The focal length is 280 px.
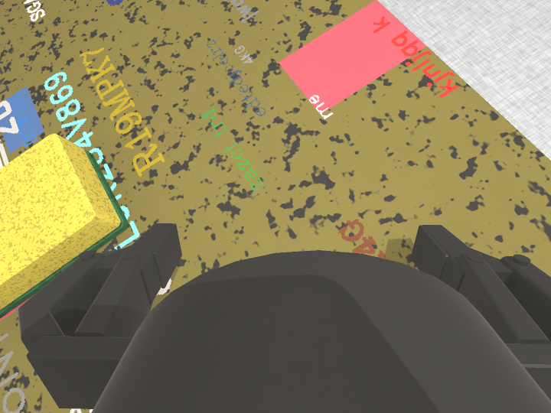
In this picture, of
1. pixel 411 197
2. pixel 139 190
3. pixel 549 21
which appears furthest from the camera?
pixel 549 21

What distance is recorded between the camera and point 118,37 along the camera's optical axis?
0.20 metres

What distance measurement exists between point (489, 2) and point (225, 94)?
1.16 m

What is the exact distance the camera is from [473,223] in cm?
13.3

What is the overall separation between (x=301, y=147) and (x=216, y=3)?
12.9cm

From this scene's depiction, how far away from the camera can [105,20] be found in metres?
0.21

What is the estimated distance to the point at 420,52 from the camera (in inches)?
6.33

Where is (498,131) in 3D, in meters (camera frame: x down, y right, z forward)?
(-0.039, 0.115, 0.143)

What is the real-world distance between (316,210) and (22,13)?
0.28 meters

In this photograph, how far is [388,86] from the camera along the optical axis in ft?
0.52

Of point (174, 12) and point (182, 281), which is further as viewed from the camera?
point (174, 12)

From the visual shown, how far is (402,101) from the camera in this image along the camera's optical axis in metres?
0.15

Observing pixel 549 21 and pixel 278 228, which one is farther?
pixel 549 21

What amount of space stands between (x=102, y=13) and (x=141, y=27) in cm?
3.9

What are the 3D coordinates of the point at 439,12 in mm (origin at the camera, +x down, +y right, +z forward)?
(-629, 532, 895)

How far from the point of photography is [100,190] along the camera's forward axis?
15.5cm

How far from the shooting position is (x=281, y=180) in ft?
0.50
